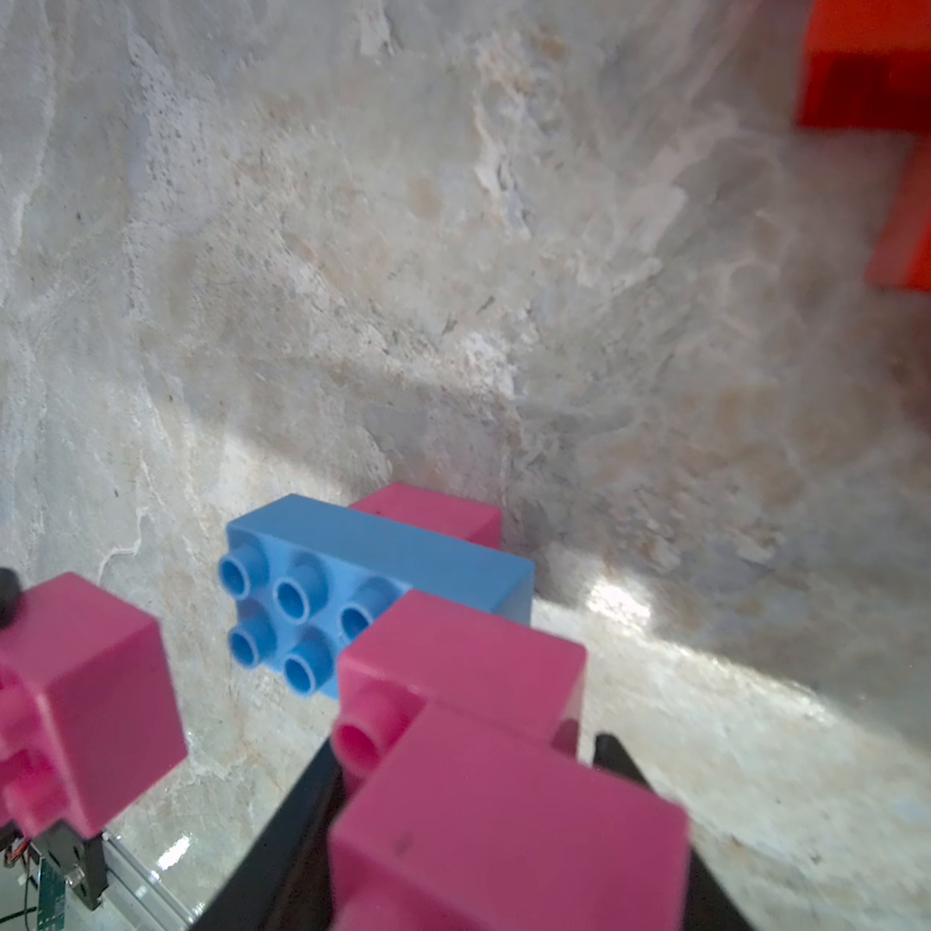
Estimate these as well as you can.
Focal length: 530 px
fingertip approach offset of the blue brick at pixel column 319, row 565 (inches): 0.8
claw tip to the pink brick at pixel column 485, row 835 distance (inches): 1.7
alignment offset from the gripper's centerline to the blue brick at pixel column 319, row 565 (inches; positive means left and down): +1.3, -1.0
